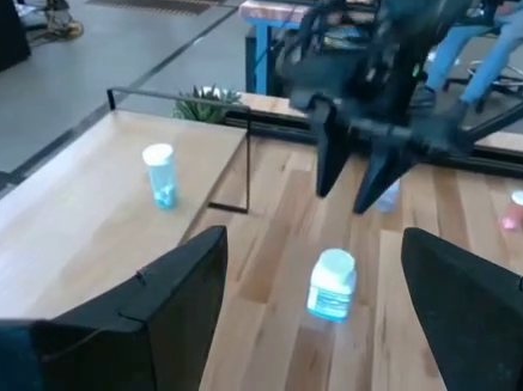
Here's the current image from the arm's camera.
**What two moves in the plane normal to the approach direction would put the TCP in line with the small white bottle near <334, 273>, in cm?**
Right 4.0 cm, then down 18.2 cm

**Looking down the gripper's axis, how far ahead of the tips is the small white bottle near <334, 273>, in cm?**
26.1 cm

